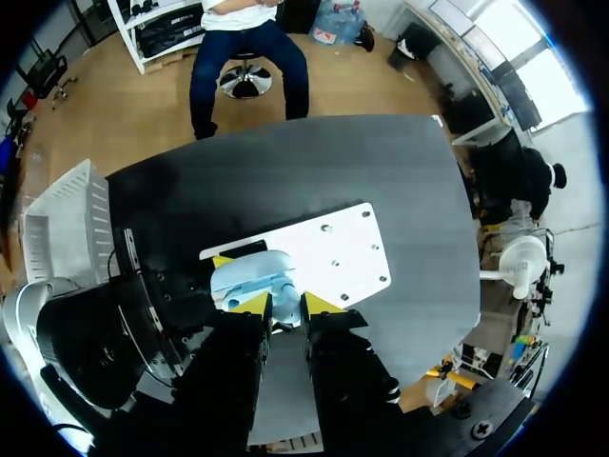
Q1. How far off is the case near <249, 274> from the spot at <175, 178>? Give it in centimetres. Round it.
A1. about 28 centimetres

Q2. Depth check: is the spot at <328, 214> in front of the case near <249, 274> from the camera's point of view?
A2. no

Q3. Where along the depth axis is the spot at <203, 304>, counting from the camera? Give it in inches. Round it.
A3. about 11 inches

